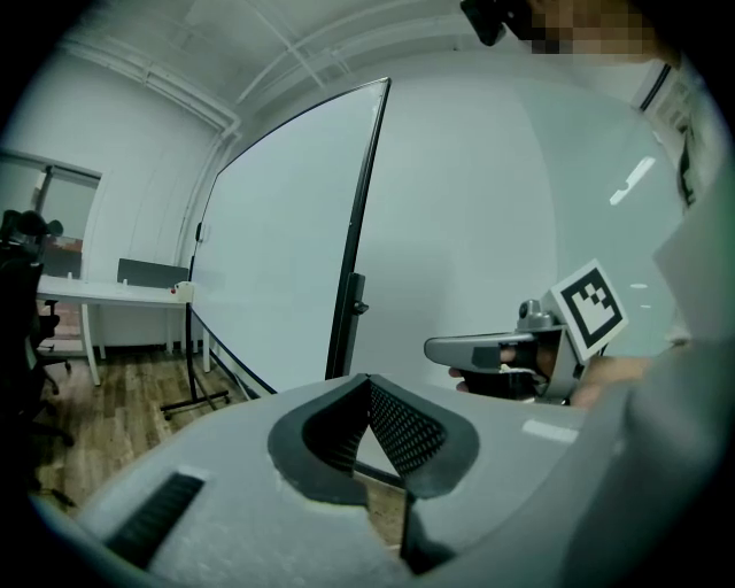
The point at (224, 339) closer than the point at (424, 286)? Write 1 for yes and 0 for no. 1
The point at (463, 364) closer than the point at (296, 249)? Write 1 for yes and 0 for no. 1
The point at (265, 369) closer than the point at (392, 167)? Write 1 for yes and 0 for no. 1
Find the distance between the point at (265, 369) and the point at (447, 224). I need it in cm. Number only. 85.8
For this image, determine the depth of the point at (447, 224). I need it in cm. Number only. 71.0
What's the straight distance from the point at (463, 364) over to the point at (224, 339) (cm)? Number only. 71.1
